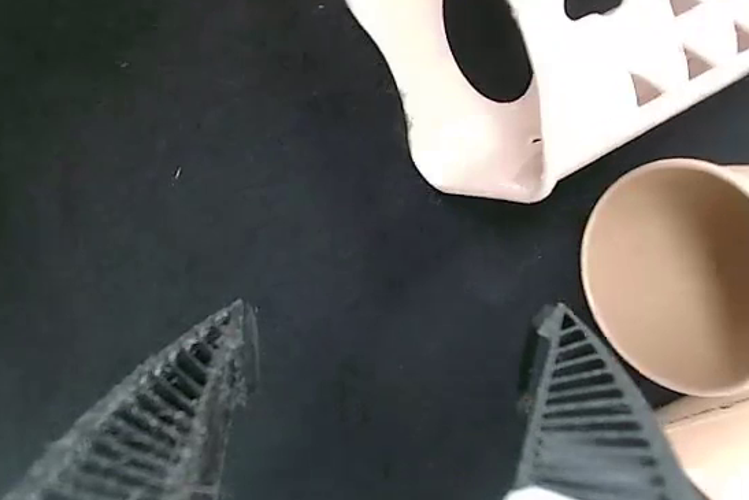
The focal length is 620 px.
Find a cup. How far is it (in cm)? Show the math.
Pixel: (664, 243)
Opposite edges: (664, 160), (664, 385)
Size in the image = 385 - 160 = 225 px
Real size ≈ 7.5 cm
Depth = focal length × real size / size in the image = 620 × 7.5 / 225 = 20.7 cm
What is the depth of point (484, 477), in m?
0.24
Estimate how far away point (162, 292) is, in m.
0.20
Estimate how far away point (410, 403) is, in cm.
22.5
